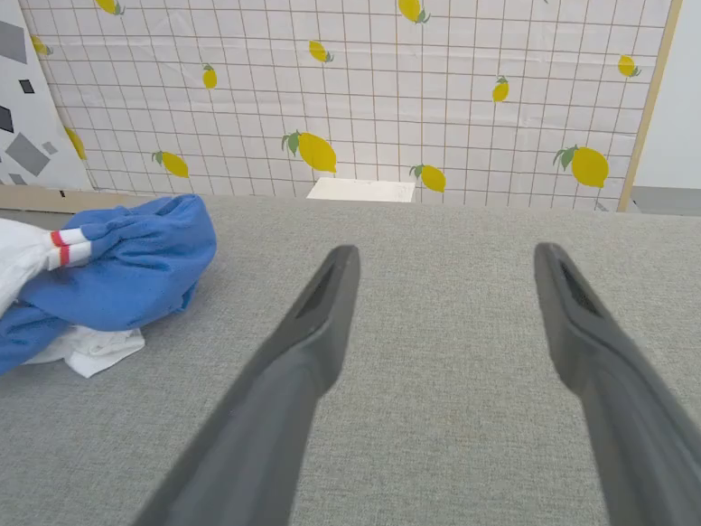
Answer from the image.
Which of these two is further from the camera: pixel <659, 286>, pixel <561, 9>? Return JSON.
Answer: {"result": "pixel <561, 9>"}
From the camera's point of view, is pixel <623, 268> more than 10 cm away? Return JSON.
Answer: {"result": true}
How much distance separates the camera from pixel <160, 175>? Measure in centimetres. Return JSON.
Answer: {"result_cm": 110.7}
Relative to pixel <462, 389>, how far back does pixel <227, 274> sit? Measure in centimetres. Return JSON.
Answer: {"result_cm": 11.5}
